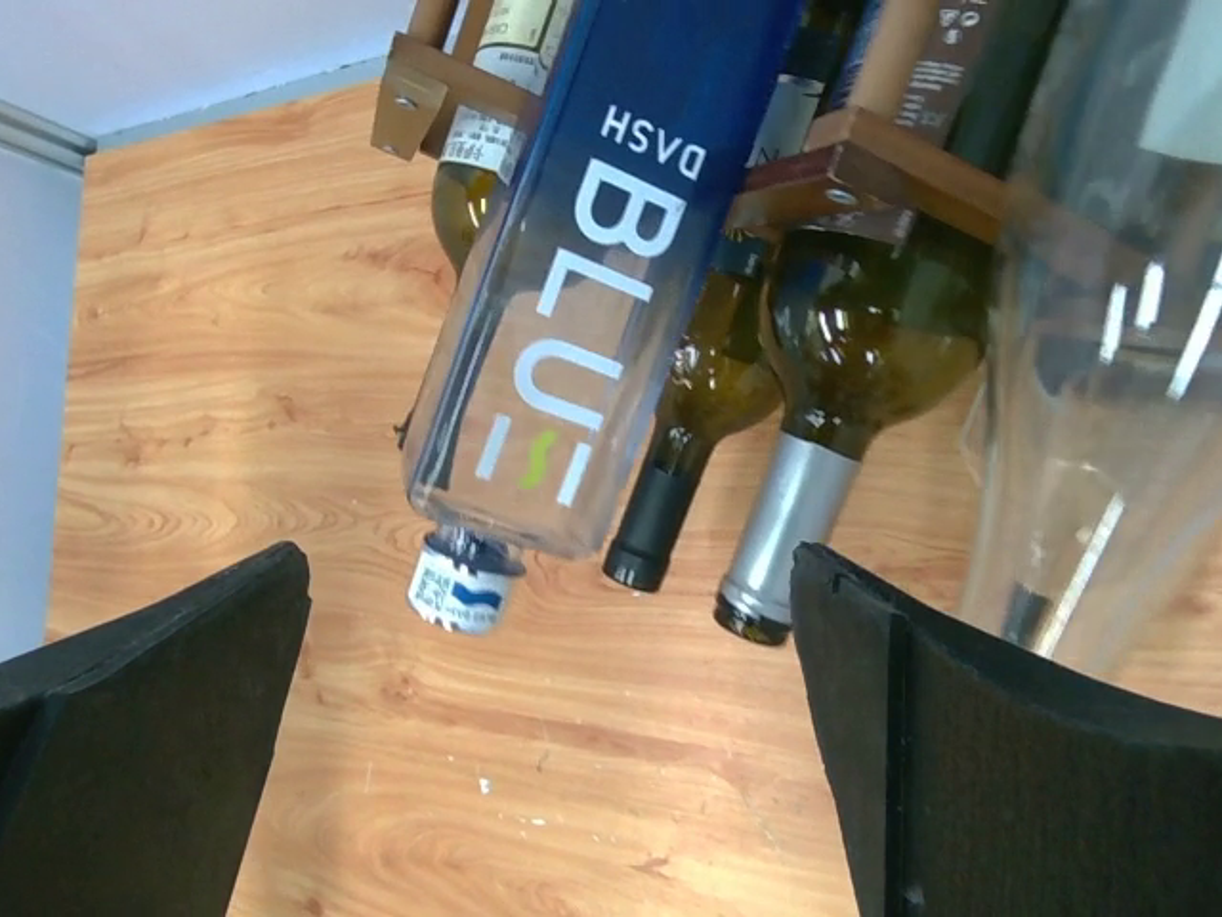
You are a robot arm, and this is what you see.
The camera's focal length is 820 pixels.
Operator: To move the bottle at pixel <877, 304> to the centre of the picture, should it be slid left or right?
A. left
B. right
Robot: A
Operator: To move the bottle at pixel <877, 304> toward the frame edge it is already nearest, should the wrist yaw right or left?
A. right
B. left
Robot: B
